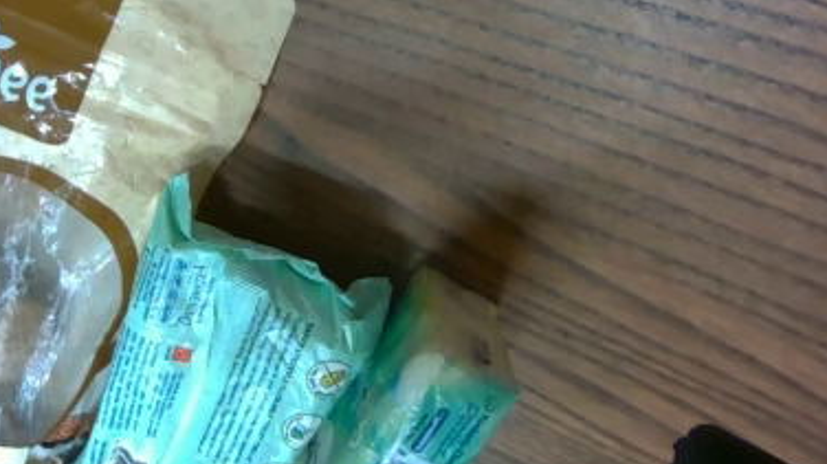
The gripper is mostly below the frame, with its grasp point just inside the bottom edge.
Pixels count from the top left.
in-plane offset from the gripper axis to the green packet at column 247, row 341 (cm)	2.4 to the left and 4.8 down
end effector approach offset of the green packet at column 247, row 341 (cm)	9.2
